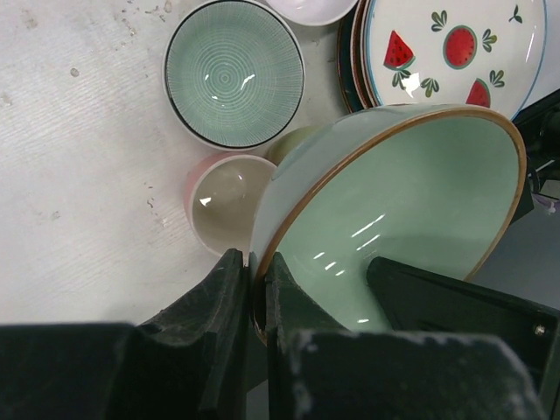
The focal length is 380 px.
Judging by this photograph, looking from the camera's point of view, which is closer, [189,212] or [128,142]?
[189,212]

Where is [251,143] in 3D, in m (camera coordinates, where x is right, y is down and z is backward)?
(-0.024, -0.056, -0.317)

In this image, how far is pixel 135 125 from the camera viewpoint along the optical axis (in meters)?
0.343

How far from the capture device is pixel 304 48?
1.254ft

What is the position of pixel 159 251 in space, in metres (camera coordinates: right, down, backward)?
(-0.120, 0.041, -0.373)

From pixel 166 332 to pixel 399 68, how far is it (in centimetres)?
35.5

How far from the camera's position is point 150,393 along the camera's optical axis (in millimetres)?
41

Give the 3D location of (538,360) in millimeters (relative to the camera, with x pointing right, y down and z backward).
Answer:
(93, 55, -137)

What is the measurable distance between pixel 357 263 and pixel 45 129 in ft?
0.954

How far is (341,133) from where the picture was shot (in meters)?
0.121

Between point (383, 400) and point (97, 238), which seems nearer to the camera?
point (383, 400)

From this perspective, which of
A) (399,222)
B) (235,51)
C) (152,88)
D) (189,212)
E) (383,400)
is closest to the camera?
(383,400)

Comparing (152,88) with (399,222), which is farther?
(152,88)

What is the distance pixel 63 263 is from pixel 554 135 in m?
0.580

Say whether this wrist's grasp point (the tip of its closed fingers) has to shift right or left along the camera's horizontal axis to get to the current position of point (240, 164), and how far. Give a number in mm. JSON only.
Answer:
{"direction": "left", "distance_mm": 23}

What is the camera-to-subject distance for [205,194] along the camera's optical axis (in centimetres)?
31.4

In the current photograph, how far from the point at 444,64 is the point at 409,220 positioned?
0.262 meters

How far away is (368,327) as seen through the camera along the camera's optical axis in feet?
0.602

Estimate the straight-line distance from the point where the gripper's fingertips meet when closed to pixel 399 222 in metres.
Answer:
0.077

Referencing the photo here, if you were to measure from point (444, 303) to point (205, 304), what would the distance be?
0.121 metres

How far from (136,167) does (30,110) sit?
97 mm

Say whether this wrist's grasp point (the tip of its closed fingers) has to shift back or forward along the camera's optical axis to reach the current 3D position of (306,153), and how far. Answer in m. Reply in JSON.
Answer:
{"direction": "back", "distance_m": 0.022}

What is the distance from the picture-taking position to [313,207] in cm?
16.8

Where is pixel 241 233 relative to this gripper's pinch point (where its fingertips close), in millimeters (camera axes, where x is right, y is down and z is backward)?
(-26, 2, -198)

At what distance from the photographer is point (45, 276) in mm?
342

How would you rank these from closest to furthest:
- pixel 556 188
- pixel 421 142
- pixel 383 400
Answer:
pixel 383 400 → pixel 421 142 → pixel 556 188

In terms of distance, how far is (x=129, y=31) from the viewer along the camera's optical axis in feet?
1.074
